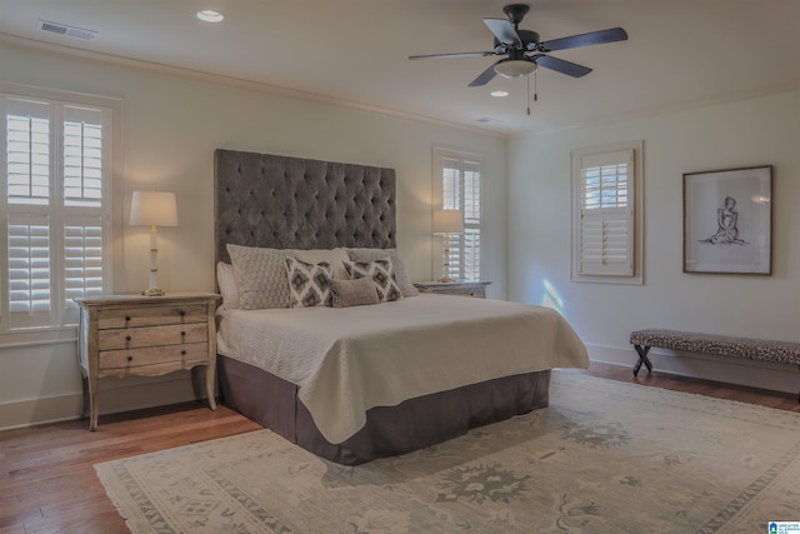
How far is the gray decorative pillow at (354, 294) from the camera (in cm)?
423.0
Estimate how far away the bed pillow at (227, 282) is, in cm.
423.8
